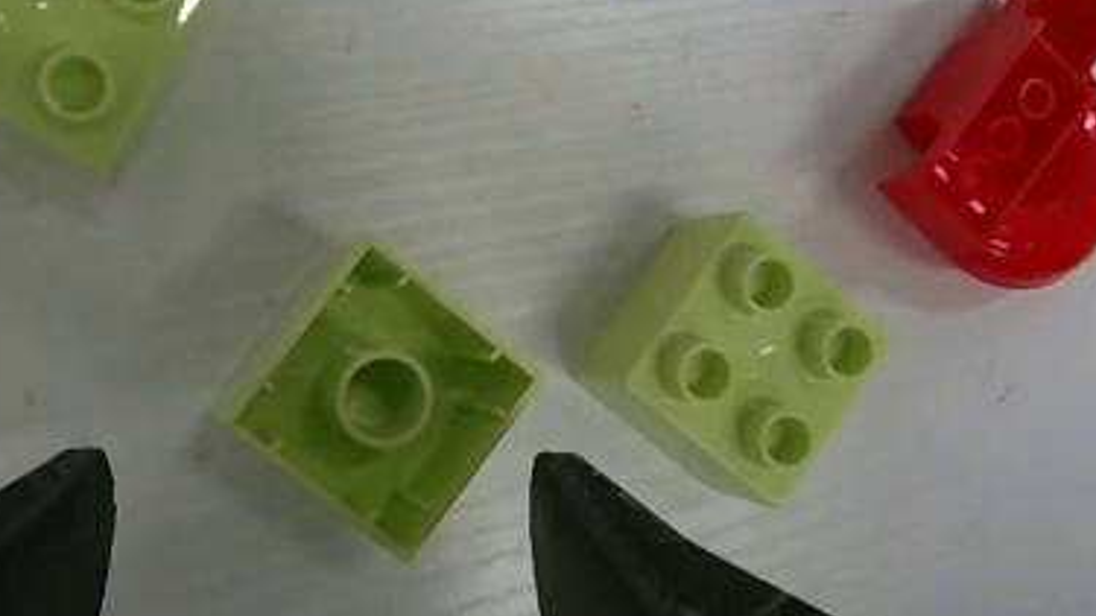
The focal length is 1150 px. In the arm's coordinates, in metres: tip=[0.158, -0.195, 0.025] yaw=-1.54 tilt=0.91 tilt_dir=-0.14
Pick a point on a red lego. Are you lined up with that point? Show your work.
Red lego: at (1012, 182)
Where the gripper would land, going straight down: (336, 476)
Gap right in the image ~ 0.105 m
Gap up in the image ~ 0.042 m
Image right, in the arm's axes = (cos(yaw), sin(yaw)) = (cos(-1.54), sin(-1.54)) = (0.031, -1.000)
Image up, in the arm's axes = (-sin(yaw), cos(yaw)) = (1.000, 0.031)
Move = gap right * image right + gap up * image up = 0.105 * (0.031, -1.000) + 0.042 * (1.000, 0.031) = (0.045, -0.104) m
New position = tip + move = (0.158, -0.195) + (0.045, -0.104) = (0.203, -0.299) m
Distance to move = sqrt(0.045**2 + (-0.104)**2) = 0.113 m
Lined up (within 0.02 m)? 0.113 >= 0.02, so no
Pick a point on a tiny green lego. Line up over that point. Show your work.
Tiny green lego: at (735, 357)
Where the gripper would land, going straight down: (336, 476)
Gap right in the image ~ 0.057 m
Gap up in the image ~ 0.015 m
Image right, in the arm's axes = (cos(yaw), sin(yaw)) = (cos(-1.54), sin(-1.54)) = (0.031, -1.000)
Image up, in the arm's axes = (-sin(yaw), cos(yaw)) = (1.000, 0.031)
Move = gap right * image right + gap up * image up = 0.057 * (0.031, -1.000) + 0.015 * (1.000, 0.031) = (0.017, -0.057) m
New position = tip + move = (0.158, -0.195) + (0.017, -0.057) = (0.175, -0.252) m
Distance to move = sqrt(0.017**2 + (-0.057)**2) = 0.059 m
Already lined up (within 0.02 m)? 0.059 >= 0.02, so no
